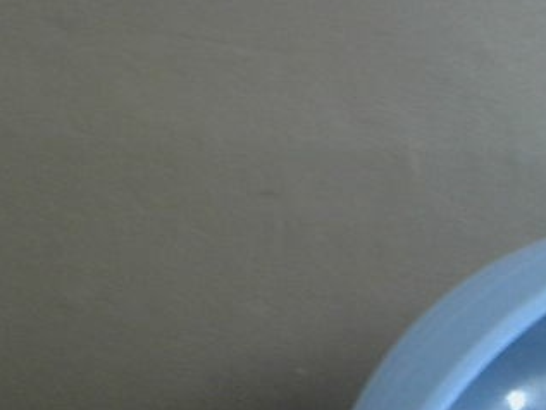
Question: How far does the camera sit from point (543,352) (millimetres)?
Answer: 184 mm

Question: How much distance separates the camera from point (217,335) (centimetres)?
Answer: 18.7 cm

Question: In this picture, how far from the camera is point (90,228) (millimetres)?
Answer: 179 mm

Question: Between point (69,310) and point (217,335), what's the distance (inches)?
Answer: 1.3 in

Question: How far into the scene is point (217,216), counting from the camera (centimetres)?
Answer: 18.4 cm

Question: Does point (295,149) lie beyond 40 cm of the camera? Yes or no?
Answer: no

